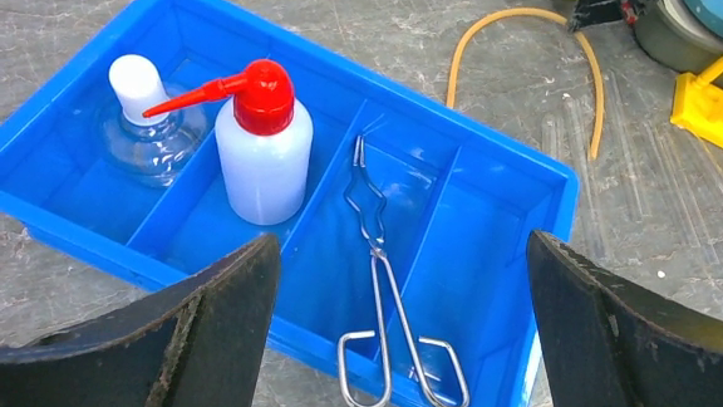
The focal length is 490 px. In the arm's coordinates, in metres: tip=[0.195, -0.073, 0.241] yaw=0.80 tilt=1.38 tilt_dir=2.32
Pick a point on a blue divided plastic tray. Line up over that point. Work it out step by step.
Blue divided plastic tray: at (527, 182)
Where the gripper would land: (341, 339)
Gap right in the picture ≈ 0.143 m
Gap up in the picture ≈ 0.133 m
Picture right, in the arm's axes = (cos(yaw), sin(yaw)) = (cos(0.80), sin(0.80)) = (0.697, 0.717)
Picture up, in the arm's axes = (-sin(yaw), cos(yaw)) = (-0.717, 0.697)
Move = gap right × picture right + gap up × picture up = 0.143 × (0.697, 0.717) + 0.133 × (-0.717, 0.697) = (0.004, 0.195) m
Goal = tip + move = (0.195, -0.073) + (0.004, 0.195) = (0.199, 0.122) m
Length of the move = √(0.004² + 0.195²) = 0.195 m
Lined up already (within 0.02 m)? 0.195 ≥ 0.02, so no
